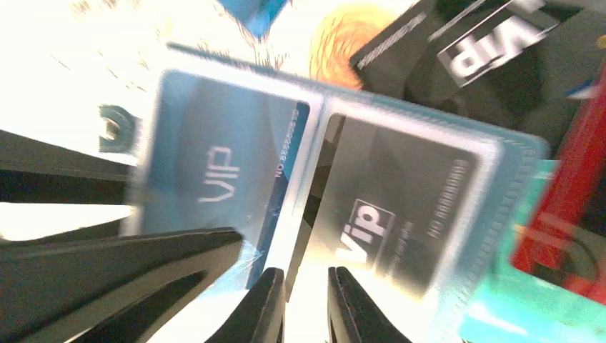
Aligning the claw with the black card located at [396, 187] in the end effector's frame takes 0.03 m to the right and 0.02 m up.
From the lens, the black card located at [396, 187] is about 0.11 m away.
